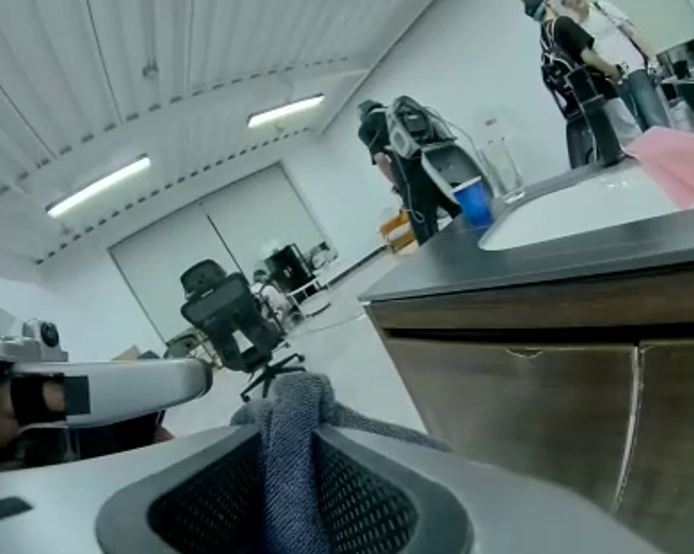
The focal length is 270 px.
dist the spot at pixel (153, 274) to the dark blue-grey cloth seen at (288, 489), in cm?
450.7 centimetres.

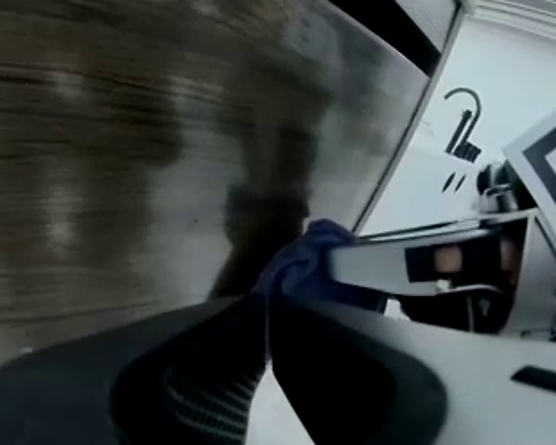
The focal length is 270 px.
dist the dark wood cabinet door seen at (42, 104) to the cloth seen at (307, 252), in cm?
16.4 centimetres.

